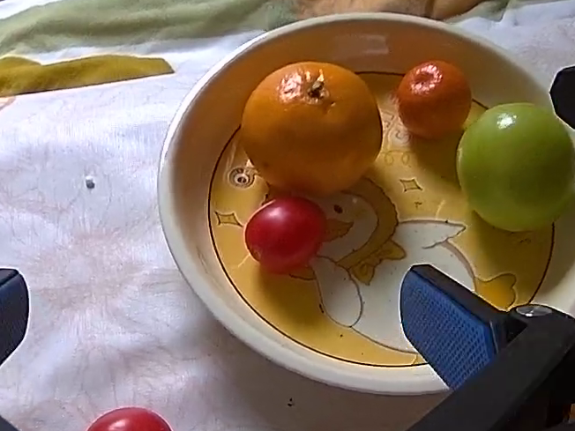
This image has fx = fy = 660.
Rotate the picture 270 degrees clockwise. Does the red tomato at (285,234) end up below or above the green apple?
below
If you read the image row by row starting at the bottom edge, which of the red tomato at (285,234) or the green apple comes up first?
the red tomato
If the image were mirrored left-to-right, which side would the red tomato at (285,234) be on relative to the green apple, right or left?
right
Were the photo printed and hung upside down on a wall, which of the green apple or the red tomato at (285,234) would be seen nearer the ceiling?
the red tomato
